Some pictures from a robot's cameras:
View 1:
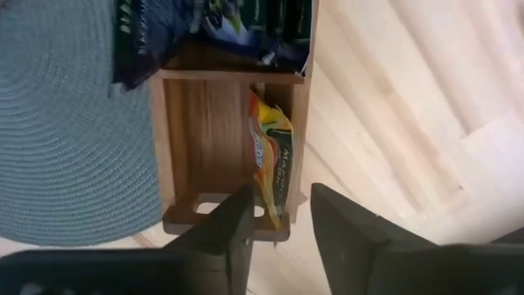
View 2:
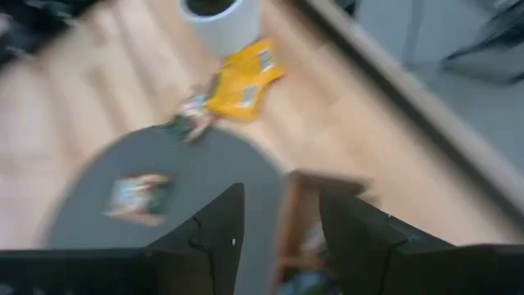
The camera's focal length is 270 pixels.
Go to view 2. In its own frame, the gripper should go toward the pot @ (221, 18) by 5.8 cm to the left and 9.0 cm up.
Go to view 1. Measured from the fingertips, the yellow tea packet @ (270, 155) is 2.5 cm away.
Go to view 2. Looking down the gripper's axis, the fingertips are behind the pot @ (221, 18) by 25.9 cm.
